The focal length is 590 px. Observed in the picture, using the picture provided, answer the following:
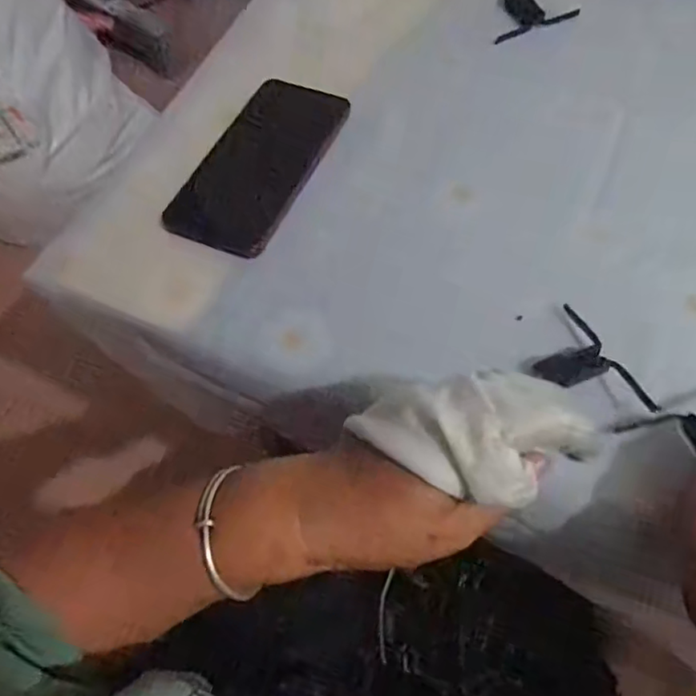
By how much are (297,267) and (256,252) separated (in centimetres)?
3.2

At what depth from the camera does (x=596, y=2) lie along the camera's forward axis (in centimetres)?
53.0

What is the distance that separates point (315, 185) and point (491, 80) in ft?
0.57

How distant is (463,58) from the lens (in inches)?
18.97

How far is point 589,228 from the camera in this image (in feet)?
1.35

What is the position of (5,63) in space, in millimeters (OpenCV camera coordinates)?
(-457, -379, 785)

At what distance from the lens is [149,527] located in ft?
0.95

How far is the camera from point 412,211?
42.1 cm

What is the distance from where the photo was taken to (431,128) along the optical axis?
0.45 meters

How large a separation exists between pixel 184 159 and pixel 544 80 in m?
0.30

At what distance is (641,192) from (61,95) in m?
0.83

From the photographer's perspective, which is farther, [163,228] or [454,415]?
[163,228]

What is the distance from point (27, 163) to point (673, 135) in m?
0.89

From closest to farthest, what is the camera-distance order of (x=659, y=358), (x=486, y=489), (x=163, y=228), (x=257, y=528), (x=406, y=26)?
(x=486, y=489)
(x=257, y=528)
(x=659, y=358)
(x=163, y=228)
(x=406, y=26)

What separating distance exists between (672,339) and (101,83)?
93.3 cm

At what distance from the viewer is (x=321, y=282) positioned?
39.6 centimetres

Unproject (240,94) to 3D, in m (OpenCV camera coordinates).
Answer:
(-0.086, -0.204, 0.473)

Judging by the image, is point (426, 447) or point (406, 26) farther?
point (406, 26)

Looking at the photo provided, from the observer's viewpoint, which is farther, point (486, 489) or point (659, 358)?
point (659, 358)

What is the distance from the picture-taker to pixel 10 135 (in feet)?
2.82

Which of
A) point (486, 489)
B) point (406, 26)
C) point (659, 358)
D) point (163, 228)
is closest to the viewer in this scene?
point (486, 489)

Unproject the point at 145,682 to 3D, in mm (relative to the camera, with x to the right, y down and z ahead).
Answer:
(-84, 139, 245)

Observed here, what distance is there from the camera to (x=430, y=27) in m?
0.49
